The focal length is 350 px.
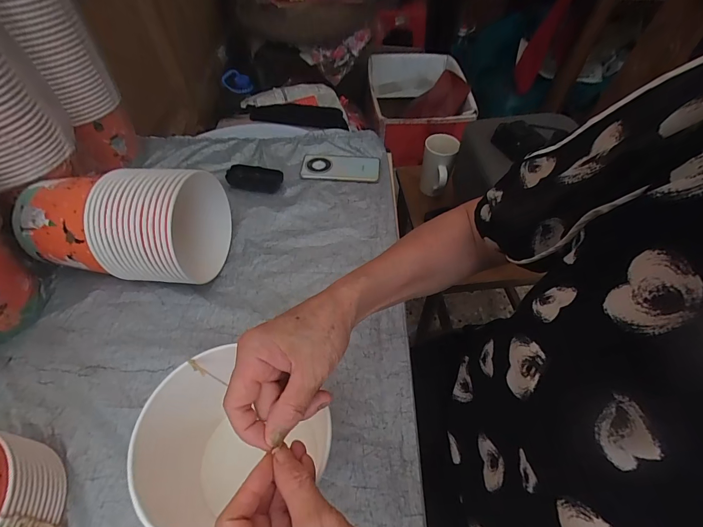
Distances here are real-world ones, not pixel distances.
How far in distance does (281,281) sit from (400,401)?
25.3 centimetres

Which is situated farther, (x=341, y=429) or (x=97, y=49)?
(x=97, y=49)

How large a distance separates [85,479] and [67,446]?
0.163 feet

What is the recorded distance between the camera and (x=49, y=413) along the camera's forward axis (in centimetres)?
42.1

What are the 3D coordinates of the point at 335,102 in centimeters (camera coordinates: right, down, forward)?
(-5.4, -54.3, 116.7)

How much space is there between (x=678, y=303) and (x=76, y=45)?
0.772 metres

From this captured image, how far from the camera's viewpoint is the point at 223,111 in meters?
1.232

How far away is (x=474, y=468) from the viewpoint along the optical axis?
0.534 metres

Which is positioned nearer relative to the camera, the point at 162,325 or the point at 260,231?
the point at 162,325

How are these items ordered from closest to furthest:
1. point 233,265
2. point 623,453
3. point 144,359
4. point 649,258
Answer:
point 623,453, point 649,258, point 144,359, point 233,265

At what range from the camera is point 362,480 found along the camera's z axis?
38.8 cm

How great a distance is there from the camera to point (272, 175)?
68.1 cm

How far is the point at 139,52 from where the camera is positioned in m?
0.944

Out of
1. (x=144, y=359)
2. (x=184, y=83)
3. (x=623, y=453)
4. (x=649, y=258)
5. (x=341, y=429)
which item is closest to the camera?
(x=623, y=453)

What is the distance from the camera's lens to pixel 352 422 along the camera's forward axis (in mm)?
427

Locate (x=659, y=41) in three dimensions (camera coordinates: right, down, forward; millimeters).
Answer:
(578, -416, 647)

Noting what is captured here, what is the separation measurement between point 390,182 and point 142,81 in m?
0.833

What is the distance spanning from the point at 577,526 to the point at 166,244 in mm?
507

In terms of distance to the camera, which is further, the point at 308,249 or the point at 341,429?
the point at 308,249

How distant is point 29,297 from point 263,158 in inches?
17.76

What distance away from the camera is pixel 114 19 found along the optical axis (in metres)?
0.851

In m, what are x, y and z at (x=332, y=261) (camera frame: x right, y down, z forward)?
(-0.031, -0.004, 0.581)

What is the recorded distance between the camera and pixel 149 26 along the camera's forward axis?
914 mm
